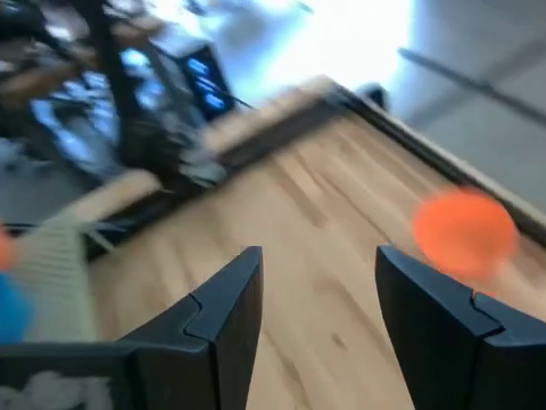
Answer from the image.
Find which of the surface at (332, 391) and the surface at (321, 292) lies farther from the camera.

surface at (321, 292)

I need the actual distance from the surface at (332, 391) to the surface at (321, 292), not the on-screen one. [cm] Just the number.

12.7

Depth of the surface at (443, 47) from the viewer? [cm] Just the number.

225.7

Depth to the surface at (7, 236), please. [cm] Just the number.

54.1

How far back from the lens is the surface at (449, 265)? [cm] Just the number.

45.6

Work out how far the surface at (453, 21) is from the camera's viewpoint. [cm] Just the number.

241.9

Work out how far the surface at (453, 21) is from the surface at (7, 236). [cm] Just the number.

278.0

